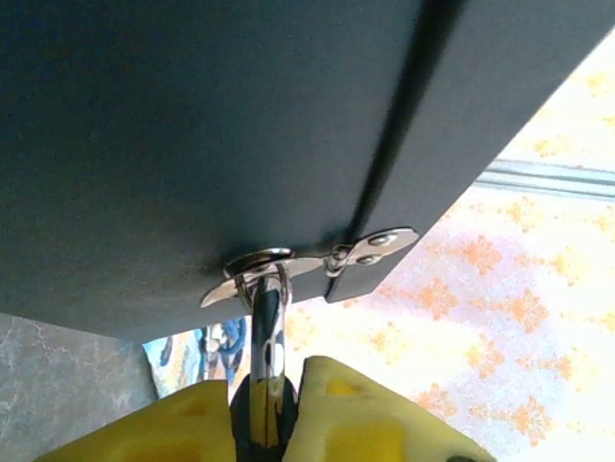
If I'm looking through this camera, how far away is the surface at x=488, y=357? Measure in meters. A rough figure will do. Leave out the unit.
0.73

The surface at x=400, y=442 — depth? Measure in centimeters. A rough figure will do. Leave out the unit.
7

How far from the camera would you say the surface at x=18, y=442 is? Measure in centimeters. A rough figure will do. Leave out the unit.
19

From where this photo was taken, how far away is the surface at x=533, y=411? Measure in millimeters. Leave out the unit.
713

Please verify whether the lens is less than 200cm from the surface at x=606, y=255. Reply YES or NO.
YES

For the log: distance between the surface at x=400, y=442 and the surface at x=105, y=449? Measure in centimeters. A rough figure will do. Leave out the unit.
4

